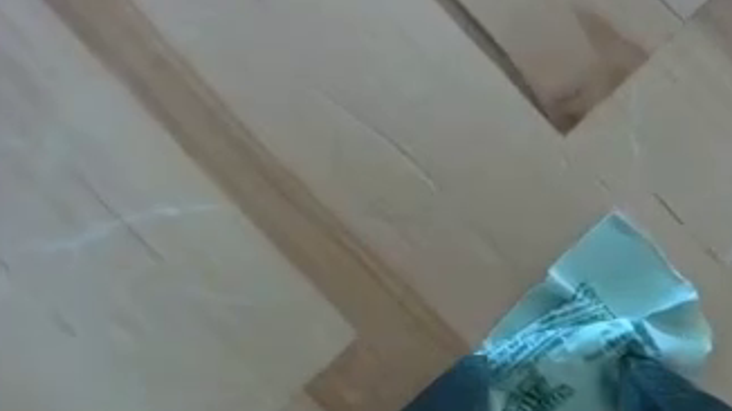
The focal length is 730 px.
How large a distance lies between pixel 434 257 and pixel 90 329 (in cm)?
5.8

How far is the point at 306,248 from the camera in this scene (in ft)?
0.384

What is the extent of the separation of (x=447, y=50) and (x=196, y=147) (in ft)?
0.137

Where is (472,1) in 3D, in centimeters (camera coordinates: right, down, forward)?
(1.6, -3.0, 10.9)

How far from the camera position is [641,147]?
0.104 m

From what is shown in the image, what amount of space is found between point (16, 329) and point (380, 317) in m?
0.061

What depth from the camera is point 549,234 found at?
0.352 feet

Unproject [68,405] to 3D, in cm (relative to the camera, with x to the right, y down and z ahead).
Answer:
(-4.8, 3.3, 12.9)

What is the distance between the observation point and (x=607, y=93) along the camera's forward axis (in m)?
0.105

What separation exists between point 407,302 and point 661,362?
0.129ft

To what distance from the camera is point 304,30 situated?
116mm

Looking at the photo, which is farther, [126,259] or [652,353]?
[126,259]

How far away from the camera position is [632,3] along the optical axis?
10.3cm

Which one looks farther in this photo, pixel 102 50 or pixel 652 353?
pixel 102 50

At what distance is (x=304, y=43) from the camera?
0.381 ft

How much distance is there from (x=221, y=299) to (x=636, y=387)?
0.217 feet

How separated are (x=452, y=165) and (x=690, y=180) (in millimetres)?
35

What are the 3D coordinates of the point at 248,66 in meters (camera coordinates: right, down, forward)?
(-0.017, -0.021, 0.118)

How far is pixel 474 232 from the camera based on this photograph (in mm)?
110

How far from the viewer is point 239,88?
11.9 centimetres
